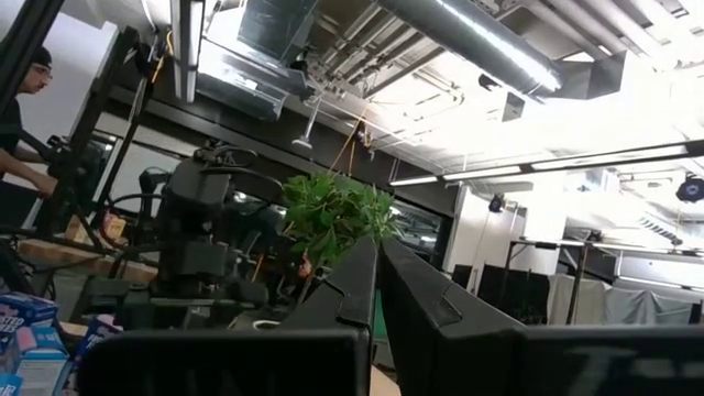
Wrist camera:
The remaining forward travel before the fingers are even with the box at pixel <35, 356> is 19 cm.
Lining up the fingers on the box at pixel <35, 356> means moving them 33 cm left and 23 cm down.
